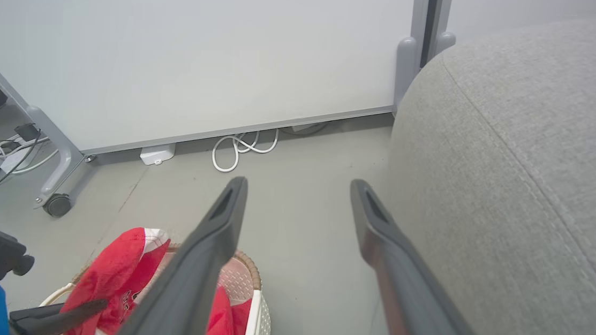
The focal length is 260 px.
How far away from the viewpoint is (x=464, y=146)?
20.1 centimetres

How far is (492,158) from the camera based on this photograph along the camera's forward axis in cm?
17.5

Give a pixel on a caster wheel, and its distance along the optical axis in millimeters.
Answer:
(58, 204), 685 millimeters

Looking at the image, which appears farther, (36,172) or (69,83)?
(36,172)

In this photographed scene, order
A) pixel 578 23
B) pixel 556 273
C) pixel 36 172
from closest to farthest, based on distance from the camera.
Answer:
pixel 556 273, pixel 578 23, pixel 36 172

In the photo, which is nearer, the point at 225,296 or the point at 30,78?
the point at 225,296

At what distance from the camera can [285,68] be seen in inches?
23.52

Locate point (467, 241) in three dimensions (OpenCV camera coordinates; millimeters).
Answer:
(118, 51, 177)

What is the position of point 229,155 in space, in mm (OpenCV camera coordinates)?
(-198, -33, 757)

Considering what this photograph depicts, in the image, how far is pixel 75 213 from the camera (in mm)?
698

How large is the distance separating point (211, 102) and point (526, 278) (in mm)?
668

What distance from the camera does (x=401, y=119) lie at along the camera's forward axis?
32.3 cm

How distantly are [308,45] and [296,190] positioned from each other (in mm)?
323

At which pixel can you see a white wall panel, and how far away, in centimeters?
(201, 52), 57.4 centimeters

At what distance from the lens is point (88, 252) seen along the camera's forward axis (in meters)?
0.593

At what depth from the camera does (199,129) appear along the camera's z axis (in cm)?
71.9

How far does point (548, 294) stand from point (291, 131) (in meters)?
0.705

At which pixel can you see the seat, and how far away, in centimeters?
(522, 169), 15.5 centimeters

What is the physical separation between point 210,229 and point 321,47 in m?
0.565

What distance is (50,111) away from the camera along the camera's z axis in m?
0.681
